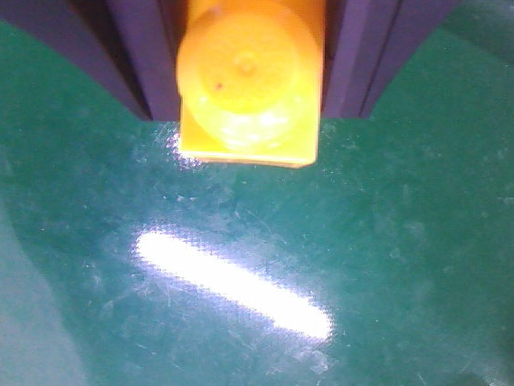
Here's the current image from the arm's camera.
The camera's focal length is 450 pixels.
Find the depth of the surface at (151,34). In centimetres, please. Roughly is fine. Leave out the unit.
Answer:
9
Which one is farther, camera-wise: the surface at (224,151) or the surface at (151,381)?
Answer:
surface at (151,381)
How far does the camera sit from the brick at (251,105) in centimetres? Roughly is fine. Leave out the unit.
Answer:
9
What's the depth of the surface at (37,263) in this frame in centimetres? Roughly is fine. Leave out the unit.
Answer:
38
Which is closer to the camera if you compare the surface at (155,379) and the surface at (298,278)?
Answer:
surface at (298,278)
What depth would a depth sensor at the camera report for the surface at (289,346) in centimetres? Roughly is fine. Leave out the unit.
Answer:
38
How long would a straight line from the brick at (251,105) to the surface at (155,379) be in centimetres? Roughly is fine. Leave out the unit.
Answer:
38
